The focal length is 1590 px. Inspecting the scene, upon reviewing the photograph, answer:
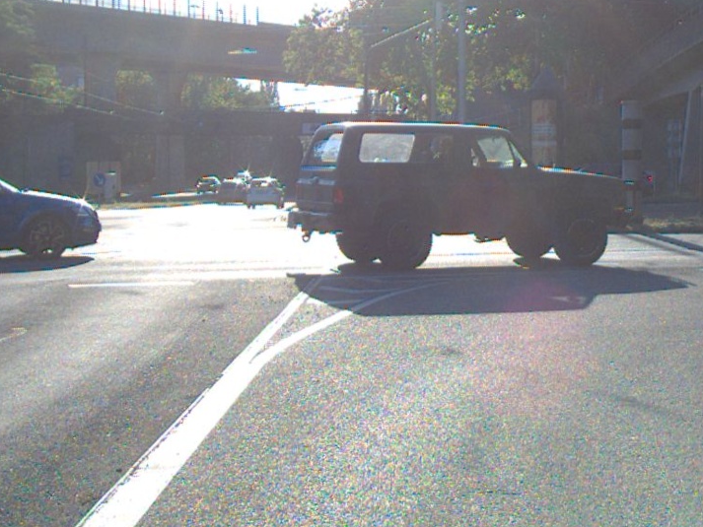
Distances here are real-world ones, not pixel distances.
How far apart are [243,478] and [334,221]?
45.3 ft

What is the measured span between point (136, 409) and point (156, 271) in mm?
11811

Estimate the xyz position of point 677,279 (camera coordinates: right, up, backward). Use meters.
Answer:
(4.11, -0.20, -19.82)

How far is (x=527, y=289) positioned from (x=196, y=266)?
5.99 meters

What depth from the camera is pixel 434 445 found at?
8680 millimetres

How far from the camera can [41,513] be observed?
7054 millimetres

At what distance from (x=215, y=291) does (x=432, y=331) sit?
16.4 ft

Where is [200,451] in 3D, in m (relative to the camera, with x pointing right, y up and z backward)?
(-0.78, -0.93, -8.51)

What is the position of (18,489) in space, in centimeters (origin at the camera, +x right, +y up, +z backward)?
(-154, -100, -766)

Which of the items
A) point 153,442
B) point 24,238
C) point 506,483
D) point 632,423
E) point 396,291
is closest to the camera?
point 506,483

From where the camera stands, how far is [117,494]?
7398 mm

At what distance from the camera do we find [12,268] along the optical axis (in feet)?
73.9

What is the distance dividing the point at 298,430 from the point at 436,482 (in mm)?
1638

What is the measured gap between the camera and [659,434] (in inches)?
356

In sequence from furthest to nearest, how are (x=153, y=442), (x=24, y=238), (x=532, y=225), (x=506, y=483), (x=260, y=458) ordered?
(x=24, y=238) → (x=532, y=225) → (x=153, y=442) → (x=260, y=458) → (x=506, y=483)

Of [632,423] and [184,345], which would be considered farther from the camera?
[184,345]

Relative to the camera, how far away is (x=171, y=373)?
37.8ft

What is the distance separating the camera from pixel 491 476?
25.6 feet

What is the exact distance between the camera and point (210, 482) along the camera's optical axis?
25.3 feet

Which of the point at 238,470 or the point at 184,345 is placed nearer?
the point at 238,470

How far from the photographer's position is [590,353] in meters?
12.6

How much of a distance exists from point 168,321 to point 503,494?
27.1ft
